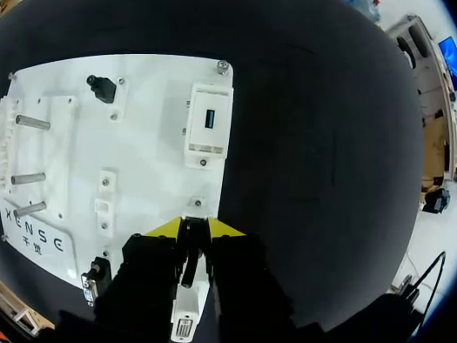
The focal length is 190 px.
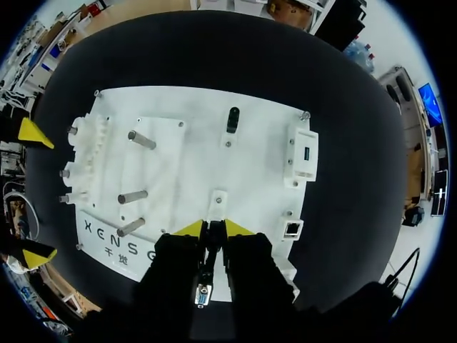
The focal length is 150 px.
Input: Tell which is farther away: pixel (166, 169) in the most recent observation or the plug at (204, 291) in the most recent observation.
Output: pixel (166, 169) in the most recent observation
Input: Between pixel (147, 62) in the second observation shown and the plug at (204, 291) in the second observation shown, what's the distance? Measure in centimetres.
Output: 28.4
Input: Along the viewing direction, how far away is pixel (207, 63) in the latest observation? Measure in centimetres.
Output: 16.1
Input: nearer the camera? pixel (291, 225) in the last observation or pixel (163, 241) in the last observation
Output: pixel (163, 241) in the last observation
